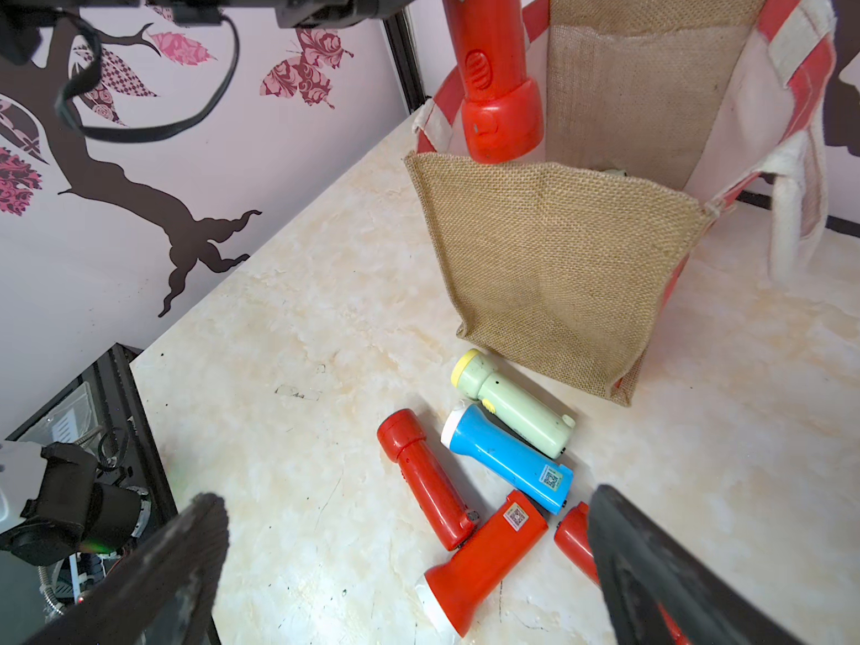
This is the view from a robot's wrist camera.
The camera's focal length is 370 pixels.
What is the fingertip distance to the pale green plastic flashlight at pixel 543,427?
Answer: 282 mm
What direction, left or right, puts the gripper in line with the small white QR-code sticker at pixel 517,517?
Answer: right
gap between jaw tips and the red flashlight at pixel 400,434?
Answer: 283 mm
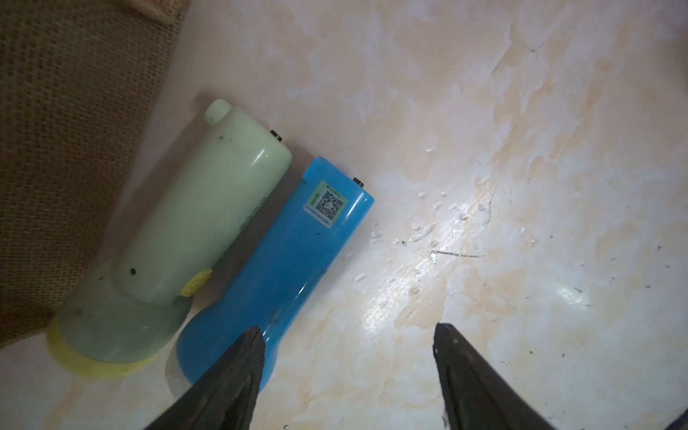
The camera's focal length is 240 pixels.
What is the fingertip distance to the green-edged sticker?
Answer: 54 mm
